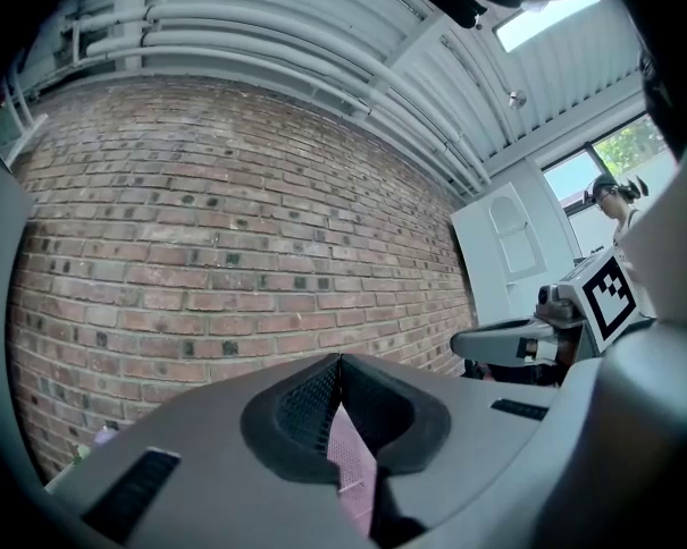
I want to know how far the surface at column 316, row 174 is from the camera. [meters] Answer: 0.665 meters
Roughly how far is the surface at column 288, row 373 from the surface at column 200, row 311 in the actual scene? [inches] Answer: 17.1 inches
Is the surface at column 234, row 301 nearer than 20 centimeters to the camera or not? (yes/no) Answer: no
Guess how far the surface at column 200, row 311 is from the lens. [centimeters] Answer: 35.1 centimeters
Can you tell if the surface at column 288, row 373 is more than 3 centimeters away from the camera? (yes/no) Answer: yes
